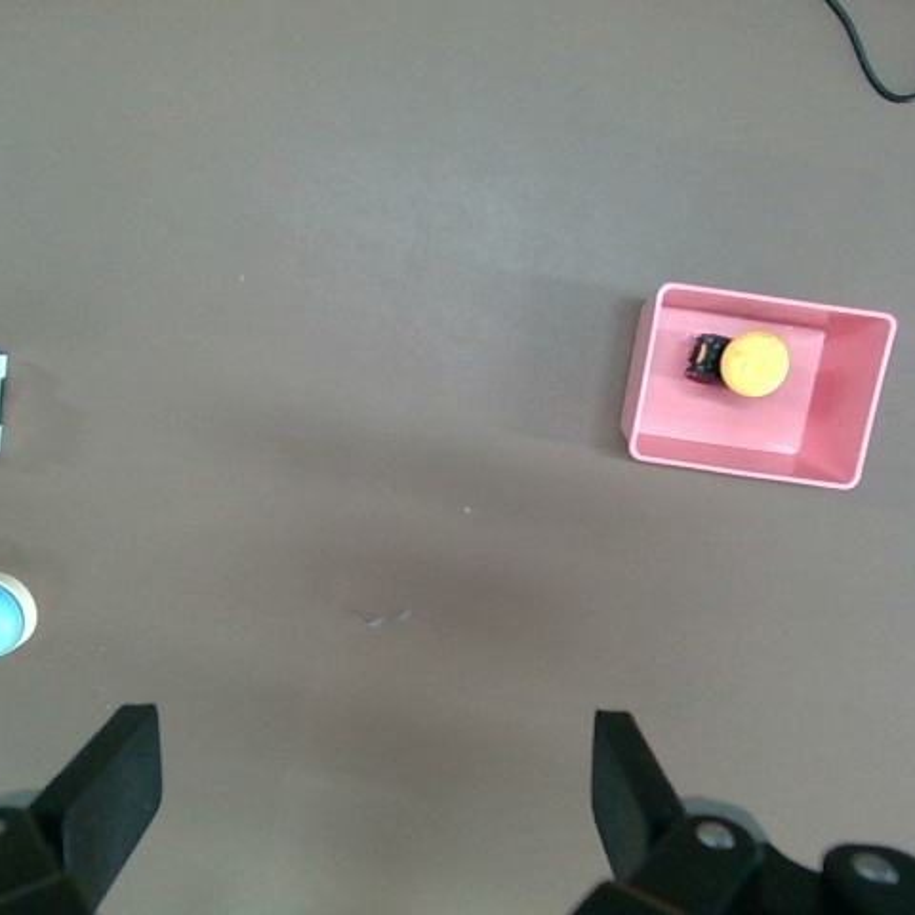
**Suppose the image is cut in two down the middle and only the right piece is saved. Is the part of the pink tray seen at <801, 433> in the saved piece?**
yes

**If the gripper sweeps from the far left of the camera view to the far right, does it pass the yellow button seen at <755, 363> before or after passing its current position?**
after

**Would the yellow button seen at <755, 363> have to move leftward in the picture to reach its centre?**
yes

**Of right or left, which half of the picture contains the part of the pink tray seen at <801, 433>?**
right

